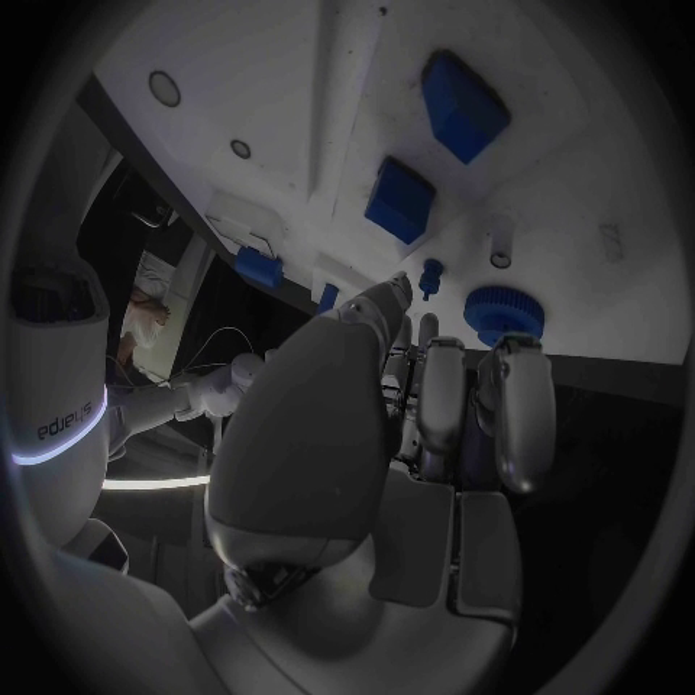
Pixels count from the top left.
- At what distance from the camera does the spot at pixel (443, 178) appear, in centimetres? Answer in JSON.
- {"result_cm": 5.5}
- Depth-wise, how much farther is the spot at pixel (210, 433) than the spot at pixel (196, 199), in centimetres? Answer in JSON.
- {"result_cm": 116.5}
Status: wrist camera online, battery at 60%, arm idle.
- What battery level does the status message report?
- 60%
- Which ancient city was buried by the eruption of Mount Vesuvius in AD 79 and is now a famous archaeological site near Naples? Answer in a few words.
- Pompeii
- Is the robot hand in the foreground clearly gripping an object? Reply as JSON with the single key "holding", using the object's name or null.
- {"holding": null}
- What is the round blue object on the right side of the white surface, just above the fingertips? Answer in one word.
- Gear
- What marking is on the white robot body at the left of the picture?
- It has dark lettering that appears upside down, above a glowing light strip.
